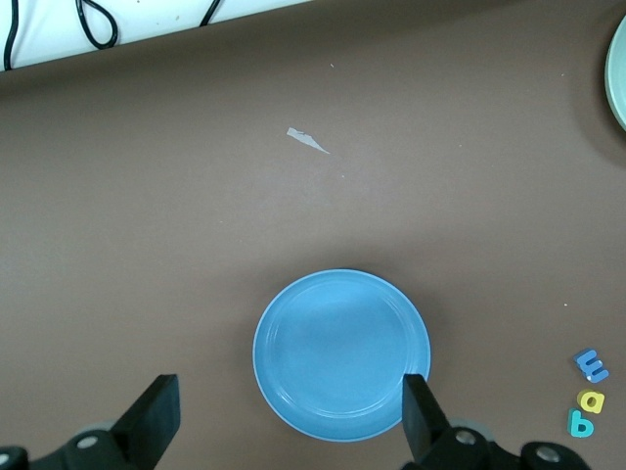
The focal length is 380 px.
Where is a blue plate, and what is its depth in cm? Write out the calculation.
Position in the image: (339, 337)
Opposite edges: (294, 427), (385, 281)
Size in pixels = √((385 − 294)² + (427 − 281)²) = 172 px
Real size ≈ 19.7 cm
Depth = focal length × real size ÷ size in pixels = 380 × 19.7 ÷ 172 = 43.5 cm
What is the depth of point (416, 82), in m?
0.427
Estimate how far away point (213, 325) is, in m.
0.450
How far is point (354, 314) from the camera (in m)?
0.438
